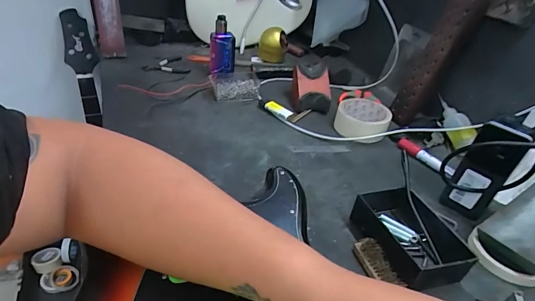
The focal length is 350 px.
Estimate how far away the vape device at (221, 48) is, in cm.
72.8
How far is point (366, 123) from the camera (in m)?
0.604
